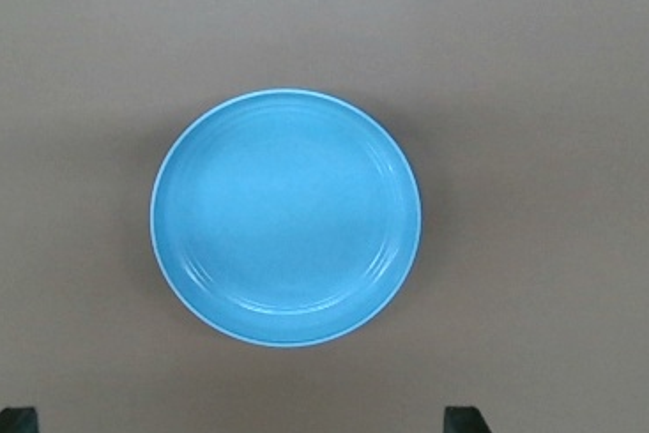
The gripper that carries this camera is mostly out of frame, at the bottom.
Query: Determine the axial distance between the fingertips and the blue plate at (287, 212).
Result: approximately 35 cm
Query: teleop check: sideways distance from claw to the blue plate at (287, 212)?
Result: right by 1 cm
